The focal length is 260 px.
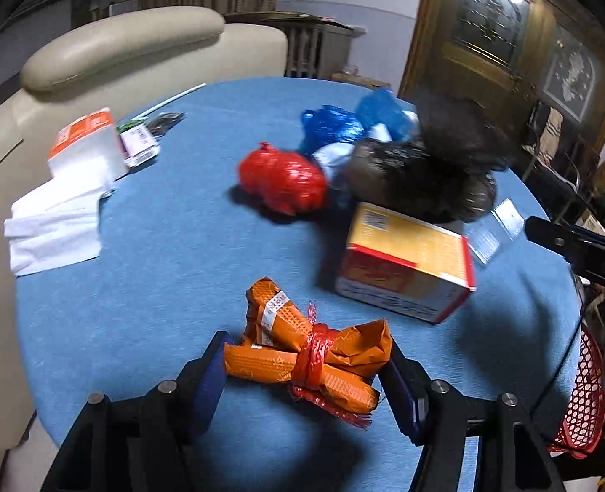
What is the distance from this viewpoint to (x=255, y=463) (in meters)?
0.092

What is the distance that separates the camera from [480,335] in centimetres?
15.2

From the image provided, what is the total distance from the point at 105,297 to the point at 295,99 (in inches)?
18.33

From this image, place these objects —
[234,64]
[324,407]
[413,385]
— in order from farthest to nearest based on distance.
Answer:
1. [234,64]
2. [324,407]
3. [413,385]

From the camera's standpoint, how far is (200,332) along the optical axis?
139mm

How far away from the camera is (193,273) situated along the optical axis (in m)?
0.167

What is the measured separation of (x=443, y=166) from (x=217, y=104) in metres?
0.422

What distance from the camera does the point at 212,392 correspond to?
78 millimetres

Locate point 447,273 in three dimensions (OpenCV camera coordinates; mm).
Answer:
(81, 14, 127)

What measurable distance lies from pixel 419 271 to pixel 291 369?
8.3 centimetres

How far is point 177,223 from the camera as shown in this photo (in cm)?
19.8

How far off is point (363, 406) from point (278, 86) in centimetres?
63.3

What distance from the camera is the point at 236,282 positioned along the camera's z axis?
165mm

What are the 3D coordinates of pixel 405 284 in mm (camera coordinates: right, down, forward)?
(59, 21, 138)

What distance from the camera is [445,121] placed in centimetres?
10.4

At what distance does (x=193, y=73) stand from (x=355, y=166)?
600 millimetres

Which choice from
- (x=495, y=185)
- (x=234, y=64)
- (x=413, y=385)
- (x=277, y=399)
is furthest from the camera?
(x=234, y=64)

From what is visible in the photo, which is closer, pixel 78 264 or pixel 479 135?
pixel 479 135

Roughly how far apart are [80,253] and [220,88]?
20.09 inches

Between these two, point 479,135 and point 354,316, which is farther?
point 354,316

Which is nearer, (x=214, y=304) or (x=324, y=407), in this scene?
(x=324, y=407)

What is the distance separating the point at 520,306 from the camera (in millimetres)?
174

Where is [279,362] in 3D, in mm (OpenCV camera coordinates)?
(-9, 46, 95)
